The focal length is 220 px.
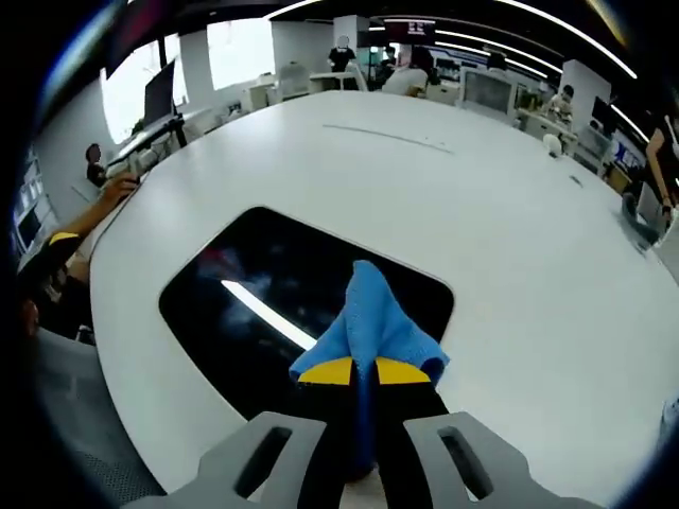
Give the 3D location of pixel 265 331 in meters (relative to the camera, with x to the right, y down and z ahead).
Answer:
(-0.059, 0.049, 0.141)

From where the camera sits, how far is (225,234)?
206 mm

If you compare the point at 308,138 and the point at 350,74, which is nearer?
the point at 308,138

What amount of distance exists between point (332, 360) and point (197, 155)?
573mm

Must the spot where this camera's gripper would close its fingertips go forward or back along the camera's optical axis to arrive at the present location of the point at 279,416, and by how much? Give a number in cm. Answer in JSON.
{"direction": "back", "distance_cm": 6.9}

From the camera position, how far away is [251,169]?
0.31 meters

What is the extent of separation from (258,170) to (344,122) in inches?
10.66

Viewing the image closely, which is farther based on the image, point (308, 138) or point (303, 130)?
point (303, 130)

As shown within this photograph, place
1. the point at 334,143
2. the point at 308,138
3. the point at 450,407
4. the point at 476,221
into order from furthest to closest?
the point at 308,138, the point at 334,143, the point at 476,221, the point at 450,407

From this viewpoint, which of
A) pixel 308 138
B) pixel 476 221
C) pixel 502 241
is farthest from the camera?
pixel 308 138

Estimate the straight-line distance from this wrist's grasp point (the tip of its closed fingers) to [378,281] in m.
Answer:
0.04

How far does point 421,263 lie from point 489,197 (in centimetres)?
16.6

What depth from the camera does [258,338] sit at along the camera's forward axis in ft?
0.45

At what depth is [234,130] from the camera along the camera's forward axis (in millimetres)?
509

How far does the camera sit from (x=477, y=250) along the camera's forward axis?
190mm

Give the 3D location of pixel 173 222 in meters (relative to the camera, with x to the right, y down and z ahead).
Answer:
(-0.250, -0.053, 0.238)

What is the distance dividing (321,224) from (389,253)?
73 millimetres

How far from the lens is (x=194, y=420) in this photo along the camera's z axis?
0.316 ft

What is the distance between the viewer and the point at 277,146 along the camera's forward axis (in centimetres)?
36.8

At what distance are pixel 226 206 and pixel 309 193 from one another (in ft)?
0.36

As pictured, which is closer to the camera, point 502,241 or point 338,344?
point 338,344

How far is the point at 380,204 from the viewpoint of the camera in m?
0.23

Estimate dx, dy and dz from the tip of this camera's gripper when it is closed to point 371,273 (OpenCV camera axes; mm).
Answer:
(1, -47, 5)

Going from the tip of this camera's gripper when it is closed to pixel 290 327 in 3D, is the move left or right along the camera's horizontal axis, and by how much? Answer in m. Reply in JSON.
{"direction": "left", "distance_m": 0.053}

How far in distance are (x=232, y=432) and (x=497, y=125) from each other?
3.196 feet

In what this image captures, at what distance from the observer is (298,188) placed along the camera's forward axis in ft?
0.86

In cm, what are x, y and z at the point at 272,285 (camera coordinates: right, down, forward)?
(-6.2, 2.0, 16.5)
